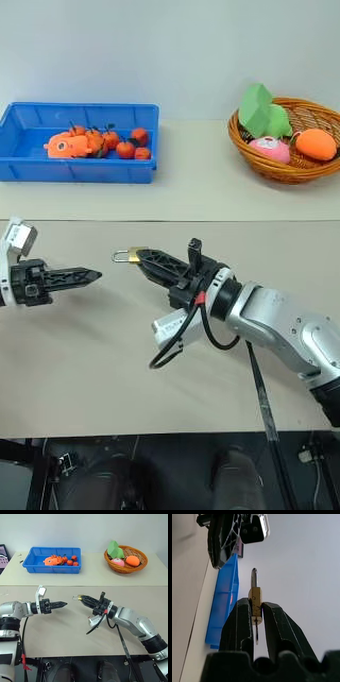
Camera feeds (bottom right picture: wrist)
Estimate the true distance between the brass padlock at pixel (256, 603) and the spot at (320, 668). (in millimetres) 56 mm.
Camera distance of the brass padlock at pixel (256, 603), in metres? 0.102 m.
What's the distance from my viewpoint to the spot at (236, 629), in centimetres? 6.5 cm.
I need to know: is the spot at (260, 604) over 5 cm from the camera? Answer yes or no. Yes.
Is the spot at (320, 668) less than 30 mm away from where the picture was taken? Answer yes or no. No.
